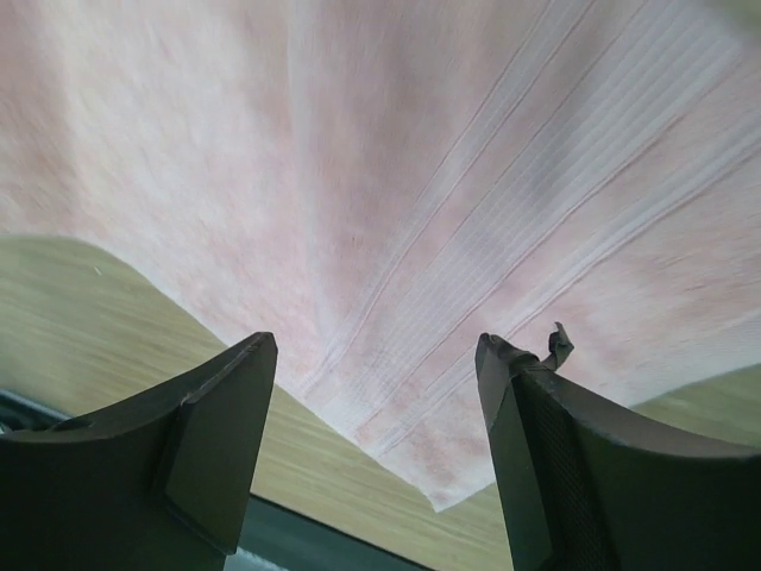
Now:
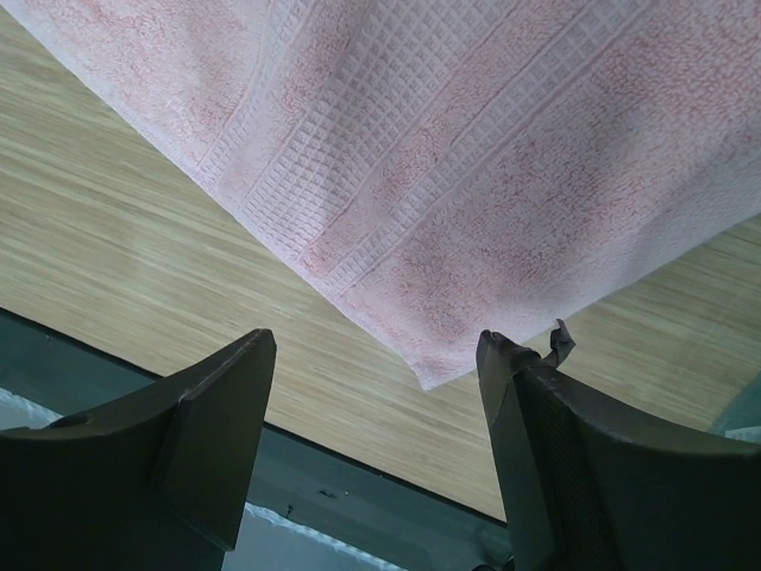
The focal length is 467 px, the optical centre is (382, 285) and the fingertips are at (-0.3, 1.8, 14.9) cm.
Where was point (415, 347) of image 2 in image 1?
[433, 484]
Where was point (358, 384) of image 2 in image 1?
[403, 508]
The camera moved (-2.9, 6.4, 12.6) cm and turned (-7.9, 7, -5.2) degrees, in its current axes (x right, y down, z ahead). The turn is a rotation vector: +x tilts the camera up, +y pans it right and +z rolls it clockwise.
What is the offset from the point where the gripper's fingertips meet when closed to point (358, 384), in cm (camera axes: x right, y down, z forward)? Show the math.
Match in image 1: (403, 508)
Lens distortion: small
With the camera's turn undone = (403, 508) rotated by (7.9, -7, 5.2) degrees = (330, 433)
Parallax in y = 433 - 384 = 49 px
Pixels from centre = 433 - 285 = 148 px
Depth = (focal length × move down - pixels from centre × move ahead) / parallax = (467 × 6.4 - 148 × 12.6) / 49 = (2988.8 - 1864.8) / 49 = 1124 / 49 = 22.9 cm
Right of the camera = (x - centre x) × depth / focal length = (358 - 382) × 22.9 / 467 = -1.2 cm
Down from the camera = (y - centre y) × depth / focal length = (384 - 285) × 22.9 / 467 = 4.9 cm
Offset = (right, down, depth) - fingertips = (-1.2, 4.9, 22.9) - (-0.3, 1.8, 14.9) = (-0.9, 3.1, 8.0) cm
Between the fingers? no
